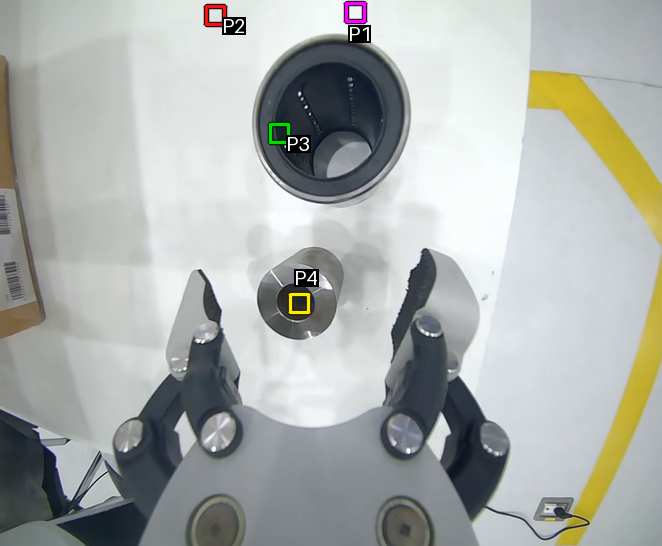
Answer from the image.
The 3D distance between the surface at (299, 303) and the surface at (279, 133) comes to 0.07 meters.
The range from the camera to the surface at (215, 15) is 0.14 meters.
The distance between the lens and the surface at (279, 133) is 0.08 meters.
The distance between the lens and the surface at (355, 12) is 0.12 meters.
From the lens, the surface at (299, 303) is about 0.11 meters away.
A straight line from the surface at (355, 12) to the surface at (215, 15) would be 0.08 meters long.
